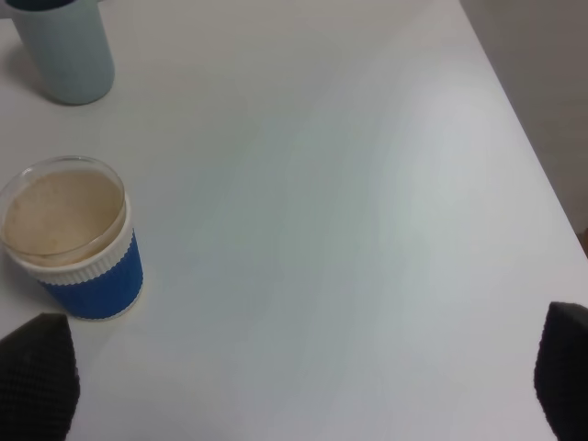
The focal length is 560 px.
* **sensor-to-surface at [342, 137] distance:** 50.4 cm
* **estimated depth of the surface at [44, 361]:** 10.4 cm
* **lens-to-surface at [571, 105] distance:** 81.9 cm
